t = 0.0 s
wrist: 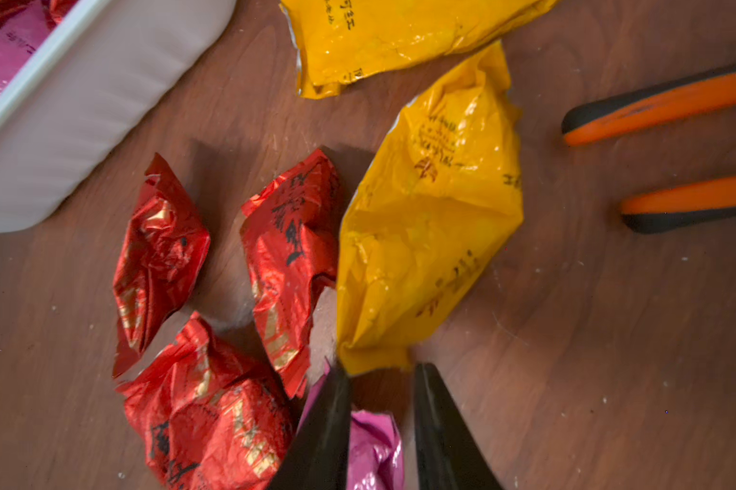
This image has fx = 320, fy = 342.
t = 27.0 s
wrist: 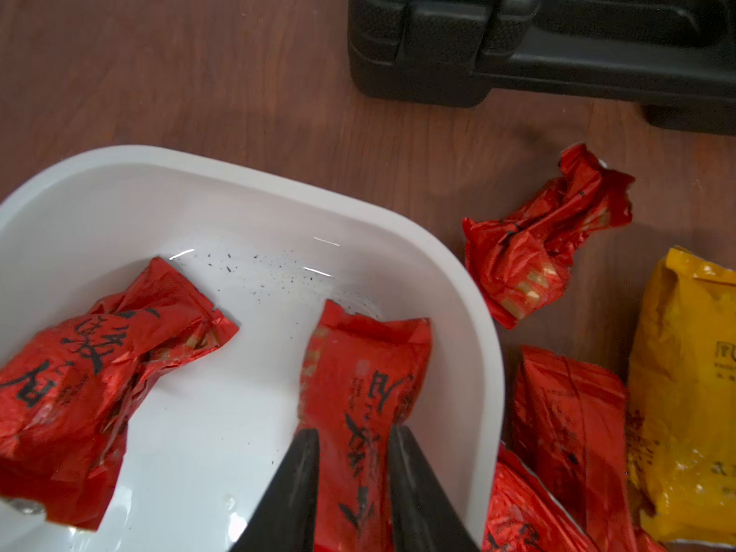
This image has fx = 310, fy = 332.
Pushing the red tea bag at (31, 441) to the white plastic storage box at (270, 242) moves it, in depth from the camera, farther
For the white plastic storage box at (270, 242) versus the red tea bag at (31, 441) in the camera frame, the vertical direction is up.
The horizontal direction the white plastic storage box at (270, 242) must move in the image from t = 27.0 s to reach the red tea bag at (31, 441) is left.
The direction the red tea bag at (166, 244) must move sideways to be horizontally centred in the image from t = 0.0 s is right.
